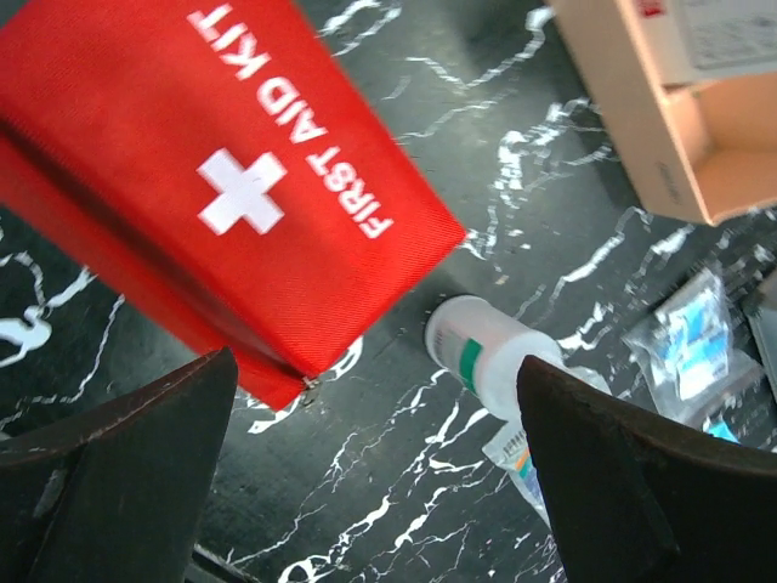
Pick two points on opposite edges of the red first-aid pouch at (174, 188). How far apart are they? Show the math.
True size ≈ 13.2 cm
Edges: (92, 267), (323, 47)
Size in pixels = √((323 − 92)² + (267 − 47)²) = 319 px
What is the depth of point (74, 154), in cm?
16.5
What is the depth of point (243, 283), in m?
0.201
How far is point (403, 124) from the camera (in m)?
0.232
